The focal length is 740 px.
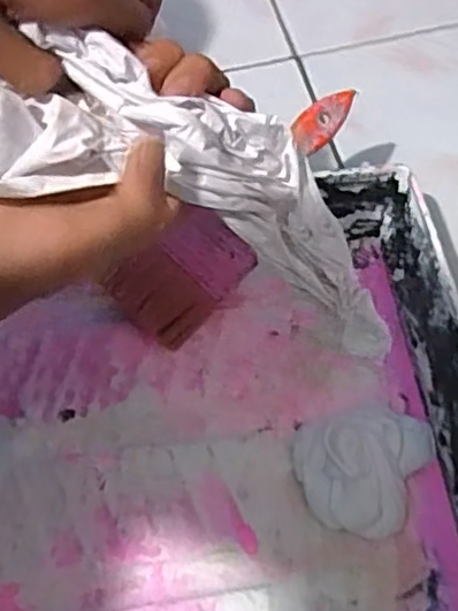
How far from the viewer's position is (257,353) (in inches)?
19.80

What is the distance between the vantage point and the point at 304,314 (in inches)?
20.41

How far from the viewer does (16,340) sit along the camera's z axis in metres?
0.494

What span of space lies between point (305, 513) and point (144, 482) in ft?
0.323

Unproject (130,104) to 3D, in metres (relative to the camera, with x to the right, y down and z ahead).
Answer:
(-0.040, -0.083, 0.295)

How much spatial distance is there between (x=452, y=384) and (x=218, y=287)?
15.9 centimetres

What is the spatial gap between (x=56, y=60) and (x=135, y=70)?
0.032 m

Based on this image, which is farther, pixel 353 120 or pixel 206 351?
pixel 353 120

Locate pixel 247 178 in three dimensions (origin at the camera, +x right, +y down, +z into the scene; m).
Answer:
(0.008, -0.054, 0.308)

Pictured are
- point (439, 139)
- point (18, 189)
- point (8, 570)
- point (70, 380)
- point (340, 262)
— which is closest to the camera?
point (18, 189)

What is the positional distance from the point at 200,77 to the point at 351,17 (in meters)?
0.408

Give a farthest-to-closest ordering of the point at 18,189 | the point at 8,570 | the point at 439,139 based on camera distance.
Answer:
the point at 439,139 > the point at 8,570 > the point at 18,189

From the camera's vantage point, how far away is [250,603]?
0.428 metres

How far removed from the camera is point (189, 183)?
30.4 centimetres

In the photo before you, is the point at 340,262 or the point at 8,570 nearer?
the point at 340,262

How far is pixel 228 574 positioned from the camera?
1.445ft

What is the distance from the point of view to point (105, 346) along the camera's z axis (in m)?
0.492

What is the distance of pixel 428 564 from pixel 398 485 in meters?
0.046

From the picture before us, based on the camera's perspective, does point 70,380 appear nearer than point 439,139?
Yes

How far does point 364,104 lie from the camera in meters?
0.614

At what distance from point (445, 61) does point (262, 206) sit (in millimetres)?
399

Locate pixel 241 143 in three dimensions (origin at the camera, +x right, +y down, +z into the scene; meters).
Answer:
(0.005, -0.070, 0.311)

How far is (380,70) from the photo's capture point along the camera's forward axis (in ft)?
2.067
